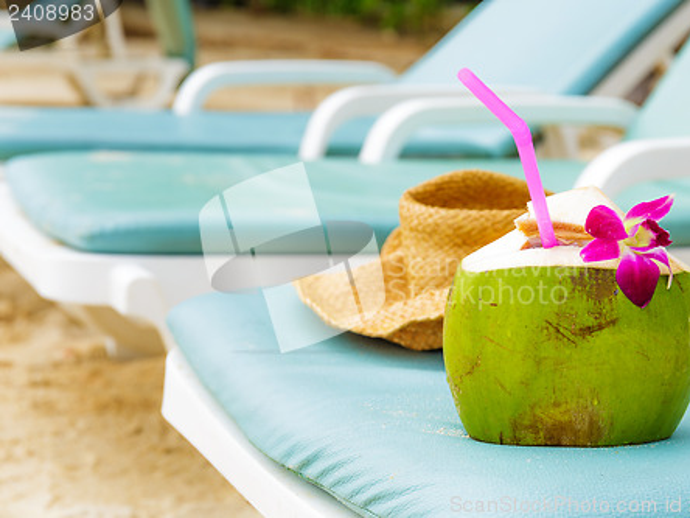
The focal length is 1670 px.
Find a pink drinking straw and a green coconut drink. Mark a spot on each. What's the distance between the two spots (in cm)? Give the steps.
Pink drinking straw: pixel (522, 151), depth ≈ 99.2 cm
Green coconut drink: pixel (568, 341), depth ≈ 99.2 cm
Difference in the image plane ≈ 11.6 cm
Depth difference = 99.2 − 99.2 = 0.0 cm
Total distance = √(difference in the image plane² + depth difference²) = √(11.6² + 0.0²) = 11.6 cm
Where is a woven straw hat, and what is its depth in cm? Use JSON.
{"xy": [420, 260], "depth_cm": 135.1}
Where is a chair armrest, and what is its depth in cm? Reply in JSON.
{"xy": [474, 112], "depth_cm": 238.3}
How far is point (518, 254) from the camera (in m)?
1.018
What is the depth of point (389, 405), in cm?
113.8
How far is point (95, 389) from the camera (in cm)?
222.9
